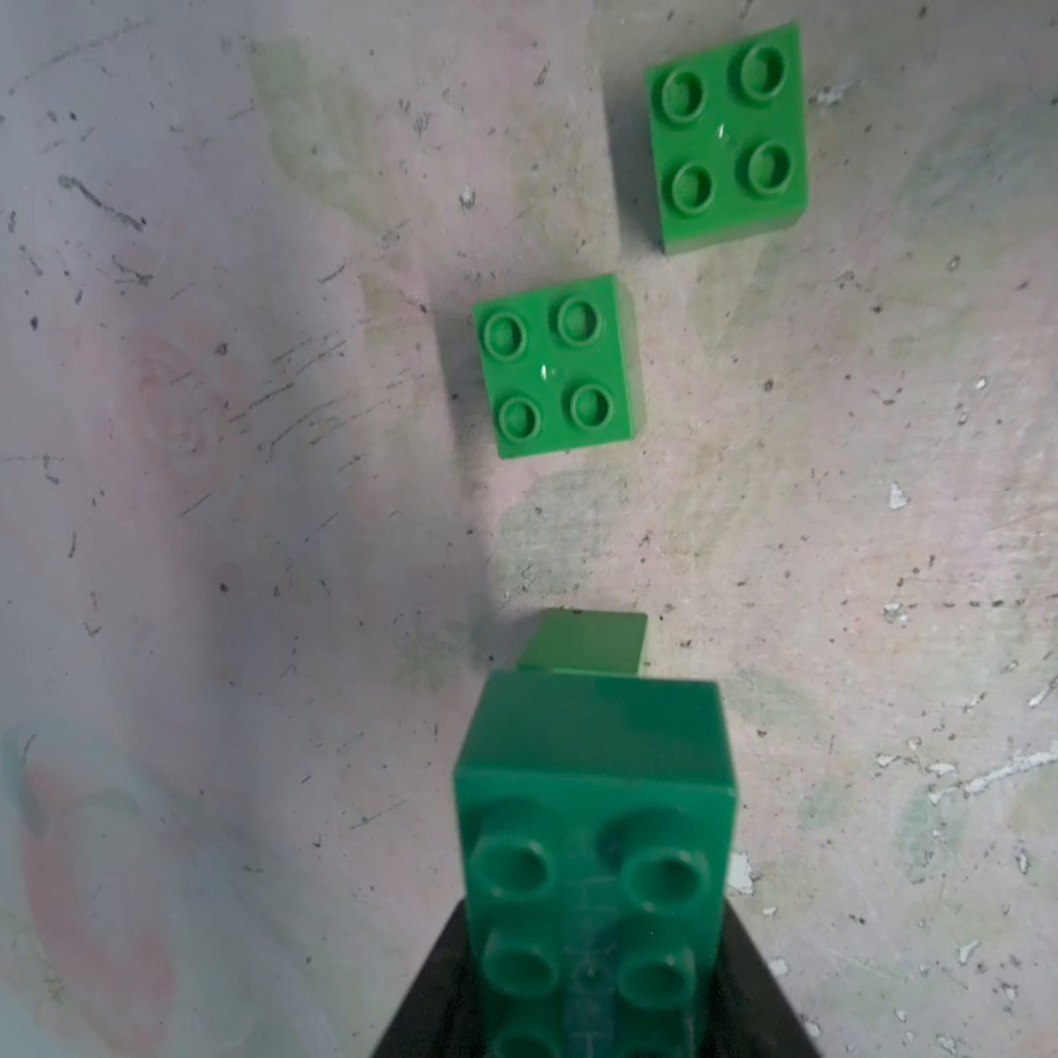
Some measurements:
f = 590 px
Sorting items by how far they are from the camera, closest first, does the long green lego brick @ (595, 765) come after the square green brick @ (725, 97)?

no

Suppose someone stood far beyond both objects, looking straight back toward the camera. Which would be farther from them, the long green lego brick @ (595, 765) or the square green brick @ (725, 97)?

the long green lego brick

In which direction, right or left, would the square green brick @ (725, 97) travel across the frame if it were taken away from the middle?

right

